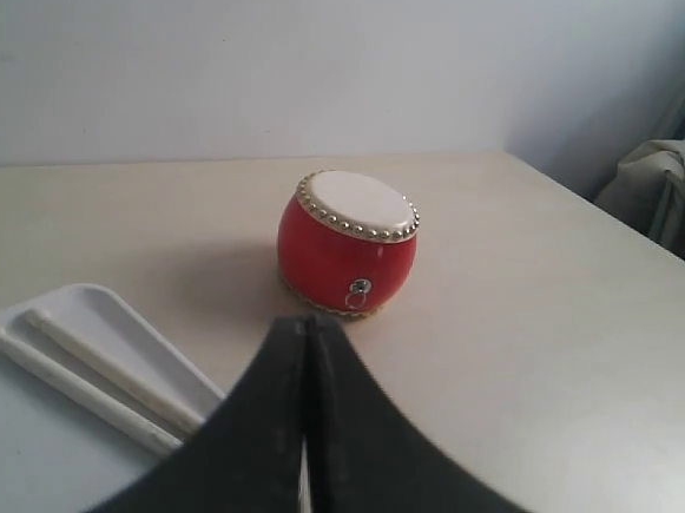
If this image were displayed normally, would the part of the tray at (1, 444) show up on the left or right half?
Left
For the part of the tray at (1, 444) to be kept by the crop, which half of the frame should be trimmed off, right or left?
Right
